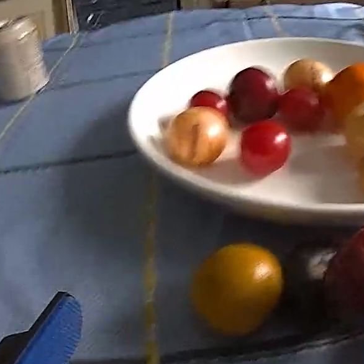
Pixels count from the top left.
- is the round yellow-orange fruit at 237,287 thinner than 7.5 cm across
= yes
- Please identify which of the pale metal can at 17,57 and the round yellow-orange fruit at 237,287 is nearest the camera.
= round yellow-orange fruit
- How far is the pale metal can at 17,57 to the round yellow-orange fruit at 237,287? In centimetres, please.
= 35.9
